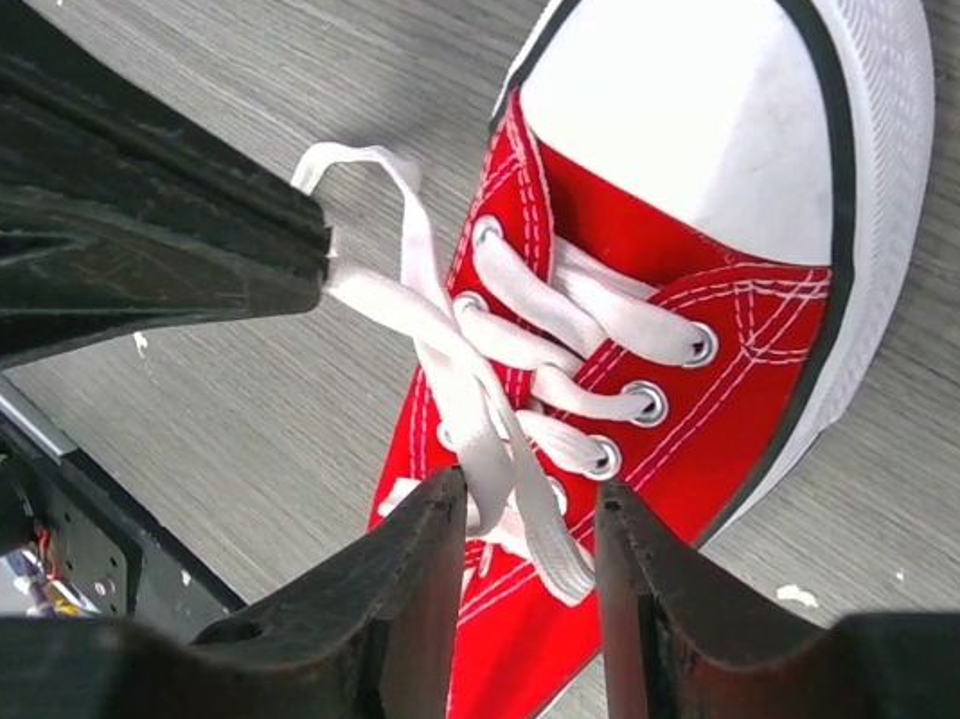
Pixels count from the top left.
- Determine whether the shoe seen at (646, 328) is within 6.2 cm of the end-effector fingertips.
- Yes.
